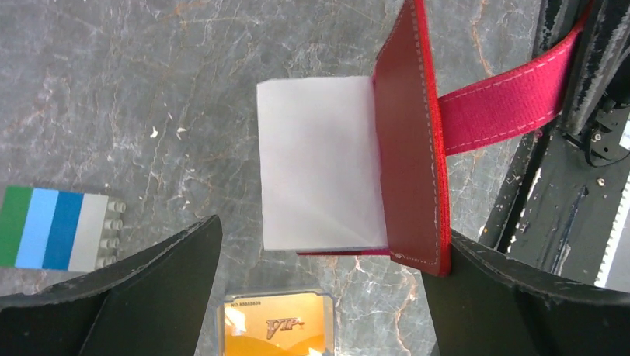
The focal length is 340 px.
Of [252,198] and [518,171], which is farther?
[518,171]

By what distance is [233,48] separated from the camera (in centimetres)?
35.7

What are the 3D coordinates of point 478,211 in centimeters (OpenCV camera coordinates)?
(18.3, 3.7, 37.0)

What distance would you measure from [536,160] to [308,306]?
0.32m

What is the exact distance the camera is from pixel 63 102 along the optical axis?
0.32 meters

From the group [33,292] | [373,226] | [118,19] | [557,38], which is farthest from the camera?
[118,19]

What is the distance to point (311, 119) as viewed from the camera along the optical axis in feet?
0.61

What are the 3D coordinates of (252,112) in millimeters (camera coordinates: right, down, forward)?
(-65, -68, 349)

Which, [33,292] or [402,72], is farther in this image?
[33,292]

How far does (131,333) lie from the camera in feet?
0.26

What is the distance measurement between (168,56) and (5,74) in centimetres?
14.5

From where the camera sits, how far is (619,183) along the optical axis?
1.311 feet

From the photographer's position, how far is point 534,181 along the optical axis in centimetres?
38.6

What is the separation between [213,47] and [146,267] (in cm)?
31.5

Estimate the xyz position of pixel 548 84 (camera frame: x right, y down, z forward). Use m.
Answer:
(0.067, -0.027, 0.095)

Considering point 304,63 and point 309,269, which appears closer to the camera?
point 309,269

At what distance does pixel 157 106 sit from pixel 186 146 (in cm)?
5.0

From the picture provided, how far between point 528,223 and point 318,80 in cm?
32.5

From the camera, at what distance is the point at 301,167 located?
0.603 ft

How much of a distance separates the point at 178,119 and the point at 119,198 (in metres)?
0.09

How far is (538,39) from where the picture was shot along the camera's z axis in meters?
0.10

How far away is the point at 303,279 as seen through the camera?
0.33 metres

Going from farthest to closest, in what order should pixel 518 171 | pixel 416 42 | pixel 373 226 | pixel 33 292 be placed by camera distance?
1. pixel 518 171
2. pixel 33 292
3. pixel 373 226
4. pixel 416 42
